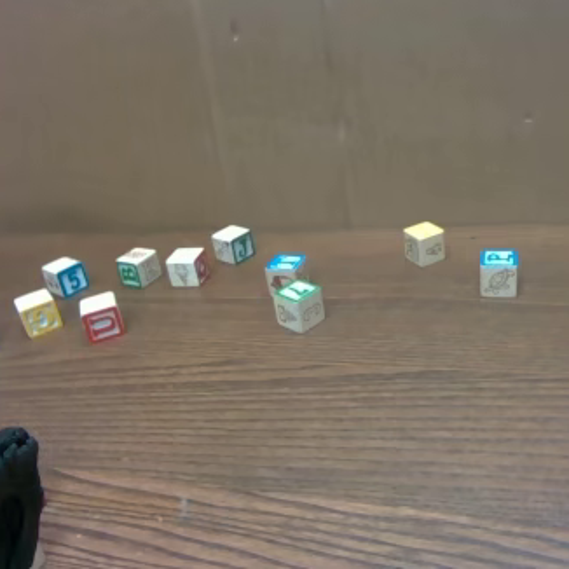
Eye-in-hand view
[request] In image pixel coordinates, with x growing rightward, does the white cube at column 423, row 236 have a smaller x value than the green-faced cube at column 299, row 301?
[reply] No.
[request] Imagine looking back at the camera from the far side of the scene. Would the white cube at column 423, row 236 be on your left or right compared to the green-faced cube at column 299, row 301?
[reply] Left.
